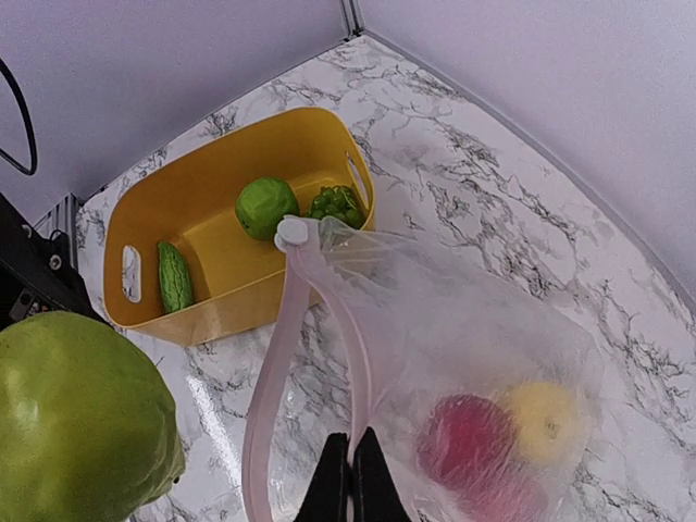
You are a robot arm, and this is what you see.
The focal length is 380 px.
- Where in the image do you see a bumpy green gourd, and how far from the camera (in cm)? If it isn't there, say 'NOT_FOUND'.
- x=175, y=277, 43.6 cm
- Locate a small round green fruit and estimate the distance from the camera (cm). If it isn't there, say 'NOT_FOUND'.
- x=266, y=206, 41.8 cm
